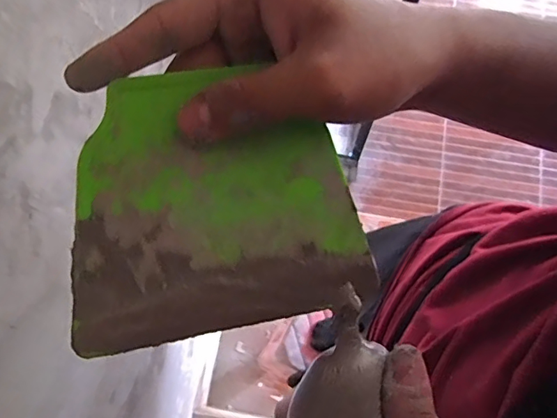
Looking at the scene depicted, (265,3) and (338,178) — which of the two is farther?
(338,178)

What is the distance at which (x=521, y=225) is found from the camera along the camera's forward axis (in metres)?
0.417

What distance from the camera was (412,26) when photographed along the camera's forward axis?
201 mm

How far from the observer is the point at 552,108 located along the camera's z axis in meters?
0.309

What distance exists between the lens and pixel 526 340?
1.024ft

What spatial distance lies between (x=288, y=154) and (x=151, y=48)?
69mm

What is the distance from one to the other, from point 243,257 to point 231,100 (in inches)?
2.54

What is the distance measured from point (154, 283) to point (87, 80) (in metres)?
0.084

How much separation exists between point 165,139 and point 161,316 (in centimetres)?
7.1

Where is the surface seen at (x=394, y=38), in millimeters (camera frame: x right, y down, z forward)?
(46, -67, 196)

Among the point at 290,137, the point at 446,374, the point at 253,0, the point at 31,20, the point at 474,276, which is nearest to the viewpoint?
the point at 253,0

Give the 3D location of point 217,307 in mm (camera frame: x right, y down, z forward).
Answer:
(-25, 41, 206)

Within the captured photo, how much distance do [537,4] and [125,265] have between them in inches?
106.32

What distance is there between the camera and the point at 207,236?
20.4 centimetres

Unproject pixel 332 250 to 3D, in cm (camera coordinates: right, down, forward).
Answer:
(2.3, 1.8, 21.6)

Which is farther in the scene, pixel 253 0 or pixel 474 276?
pixel 474 276

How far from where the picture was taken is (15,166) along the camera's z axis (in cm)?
31.5

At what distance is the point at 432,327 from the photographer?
392mm

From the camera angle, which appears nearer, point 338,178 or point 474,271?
point 338,178

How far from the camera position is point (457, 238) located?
1.572 feet

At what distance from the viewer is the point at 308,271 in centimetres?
21.4

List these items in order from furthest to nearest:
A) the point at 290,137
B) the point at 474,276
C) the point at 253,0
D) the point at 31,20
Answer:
the point at 474,276, the point at 31,20, the point at 290,137, the point at 253,0

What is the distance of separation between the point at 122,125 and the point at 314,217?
0.087 meters
